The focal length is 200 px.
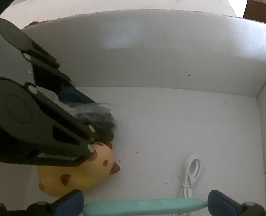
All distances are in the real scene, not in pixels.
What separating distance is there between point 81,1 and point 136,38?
0.300 metres

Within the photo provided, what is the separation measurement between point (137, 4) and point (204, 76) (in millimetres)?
225

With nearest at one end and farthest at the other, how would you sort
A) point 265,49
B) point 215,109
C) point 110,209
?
point 110,209
point 265,49
point 215,109

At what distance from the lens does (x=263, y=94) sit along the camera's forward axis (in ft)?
0.605

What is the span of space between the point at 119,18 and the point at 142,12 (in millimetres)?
22

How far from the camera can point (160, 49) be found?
182mm

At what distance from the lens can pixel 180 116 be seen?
0.202 meters

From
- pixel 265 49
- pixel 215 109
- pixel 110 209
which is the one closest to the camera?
pixel 110 209

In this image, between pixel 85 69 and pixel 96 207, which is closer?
pixel 96 207

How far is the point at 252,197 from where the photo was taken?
0.149m

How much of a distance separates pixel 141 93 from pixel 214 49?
0.097m

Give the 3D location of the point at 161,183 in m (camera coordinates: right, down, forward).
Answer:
(0.026, 0.071, 0.171)

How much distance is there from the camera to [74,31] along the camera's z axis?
0.180 metres

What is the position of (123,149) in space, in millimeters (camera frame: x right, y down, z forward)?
(-9, 42, 192)

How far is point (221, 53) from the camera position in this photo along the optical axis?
170 millimetres

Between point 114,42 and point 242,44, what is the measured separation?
0.124 meters

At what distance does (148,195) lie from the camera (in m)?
0.166

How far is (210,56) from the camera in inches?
6.96

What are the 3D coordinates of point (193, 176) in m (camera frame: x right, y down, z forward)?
(0.058, 0.064, 0.167)

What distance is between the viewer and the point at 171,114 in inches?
8.05

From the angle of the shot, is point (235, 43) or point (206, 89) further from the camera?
point (206, 89)

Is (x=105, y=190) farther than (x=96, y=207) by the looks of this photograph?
Yes

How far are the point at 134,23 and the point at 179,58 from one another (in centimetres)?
5.9
